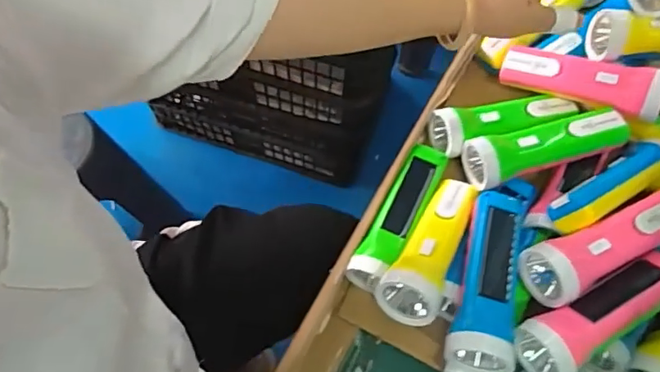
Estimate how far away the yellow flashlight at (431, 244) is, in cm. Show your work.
Edge pixels: (447, 179), (400, 323)
Actual span: about 14.3 cm
Apparent span = sqrt((447 - 400)^2 + (323 - 179)^2) = 151 px
Focal length: about 510 px
Depth = focal length * actual span / apparent span = 510 * 14.3 / 151 = 48.3 cm
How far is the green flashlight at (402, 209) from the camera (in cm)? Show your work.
Edge pixels: (435, 149), (357, 287)
Actual span: about 16.1 cm
Apparent span = sqrt((435 - 357)^2 + (287 - 149)^2) = 159 px
Depth = focal length * actual span / apparent span = 510 * 16.1 / 159 = 51.6 cm
